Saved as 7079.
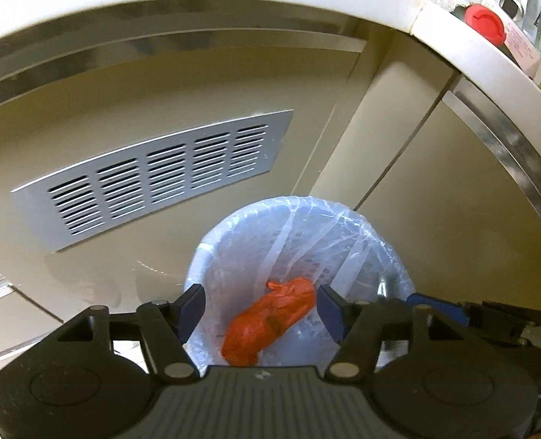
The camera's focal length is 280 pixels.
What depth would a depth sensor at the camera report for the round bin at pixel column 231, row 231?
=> ~10.8 in
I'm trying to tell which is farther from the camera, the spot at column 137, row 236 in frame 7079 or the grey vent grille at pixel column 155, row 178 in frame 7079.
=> the spot at column 137, row 236 in frame 7079
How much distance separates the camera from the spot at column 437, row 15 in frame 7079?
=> ~6.1 in
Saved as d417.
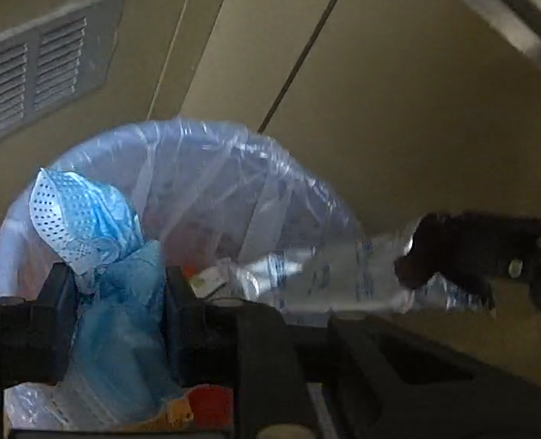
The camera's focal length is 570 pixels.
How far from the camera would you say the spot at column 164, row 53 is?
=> ~14.7 in
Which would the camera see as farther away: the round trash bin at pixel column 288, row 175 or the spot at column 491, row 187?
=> the round trash bin at pixel column 288, row 175
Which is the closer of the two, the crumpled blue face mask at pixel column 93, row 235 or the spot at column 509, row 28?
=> the crumpled blue face mask at pixel column 93, row 235
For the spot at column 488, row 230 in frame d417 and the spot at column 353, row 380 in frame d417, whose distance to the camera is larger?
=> the spot at column 488, row 230 in frame d417
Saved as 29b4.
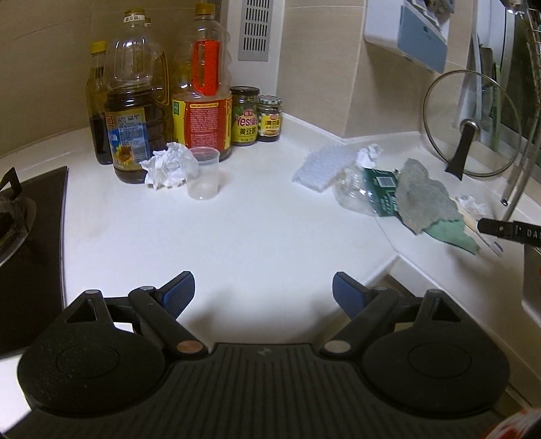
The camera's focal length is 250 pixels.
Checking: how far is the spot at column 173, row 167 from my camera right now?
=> ~14.5 in
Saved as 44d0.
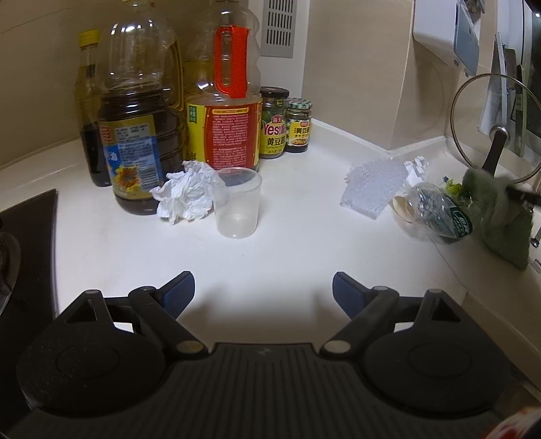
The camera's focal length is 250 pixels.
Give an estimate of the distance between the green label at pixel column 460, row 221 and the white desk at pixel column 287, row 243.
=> ~10.0 in
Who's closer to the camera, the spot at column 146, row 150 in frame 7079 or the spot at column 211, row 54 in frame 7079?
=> the spot at column 211, row 54 in frame 7079
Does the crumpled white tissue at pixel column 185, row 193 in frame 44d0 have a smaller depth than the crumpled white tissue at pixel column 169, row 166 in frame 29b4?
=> yes
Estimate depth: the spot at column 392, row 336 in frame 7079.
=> ~3.3 in
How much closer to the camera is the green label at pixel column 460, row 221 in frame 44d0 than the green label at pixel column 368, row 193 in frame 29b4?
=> 4.1 in
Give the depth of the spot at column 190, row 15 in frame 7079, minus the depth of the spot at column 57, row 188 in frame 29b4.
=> -9.5 in
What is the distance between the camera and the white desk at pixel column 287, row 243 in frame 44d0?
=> ~11.1 in
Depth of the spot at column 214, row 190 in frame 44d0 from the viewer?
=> ~10.5 in
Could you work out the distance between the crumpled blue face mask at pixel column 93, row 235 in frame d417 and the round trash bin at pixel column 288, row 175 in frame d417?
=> ~10.0 in
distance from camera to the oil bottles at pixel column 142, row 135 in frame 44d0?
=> ~9.5 in
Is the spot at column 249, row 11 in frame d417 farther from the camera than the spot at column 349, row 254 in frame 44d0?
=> yes
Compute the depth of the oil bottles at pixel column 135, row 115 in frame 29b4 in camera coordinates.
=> ~12.6 in
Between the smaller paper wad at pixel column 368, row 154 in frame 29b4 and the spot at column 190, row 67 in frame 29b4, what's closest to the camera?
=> the spot at column 190, row 67 in frame 29b4
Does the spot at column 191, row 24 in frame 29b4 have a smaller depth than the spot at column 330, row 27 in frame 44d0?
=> yes
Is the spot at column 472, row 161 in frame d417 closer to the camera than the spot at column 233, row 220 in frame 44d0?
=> no
